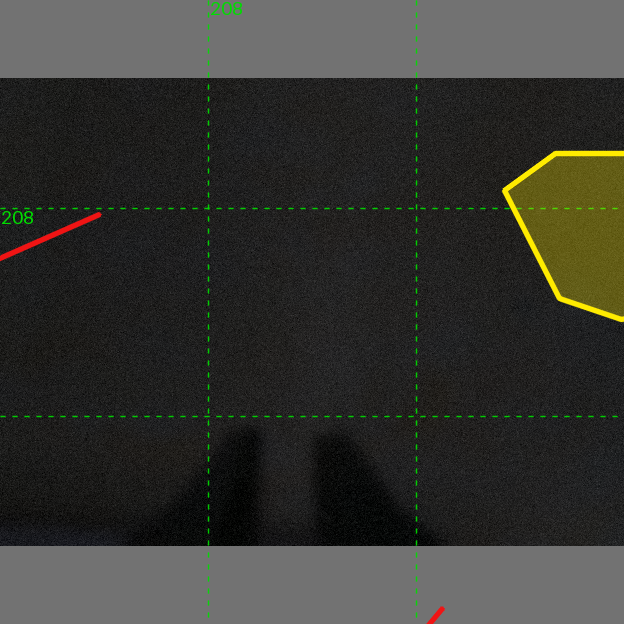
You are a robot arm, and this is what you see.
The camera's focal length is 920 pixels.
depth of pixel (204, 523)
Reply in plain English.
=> I'd estimate 10.4 centimetres.
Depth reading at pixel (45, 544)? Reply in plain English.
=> Somewhere near 25.8 centimetres.
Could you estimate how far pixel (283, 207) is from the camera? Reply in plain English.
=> 27.0 centimetres, roughly.
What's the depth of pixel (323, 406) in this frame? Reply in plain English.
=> Around 26.0 centimetres.
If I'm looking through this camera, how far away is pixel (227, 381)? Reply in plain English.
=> Its depth is about 26.4 centimetres.
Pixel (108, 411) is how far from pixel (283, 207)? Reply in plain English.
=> Around 7.8 centimetres.
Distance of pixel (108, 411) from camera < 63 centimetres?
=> Yes
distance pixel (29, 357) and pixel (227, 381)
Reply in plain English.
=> Estimated: 6.0 centimetres.
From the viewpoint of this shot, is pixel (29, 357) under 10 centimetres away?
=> No
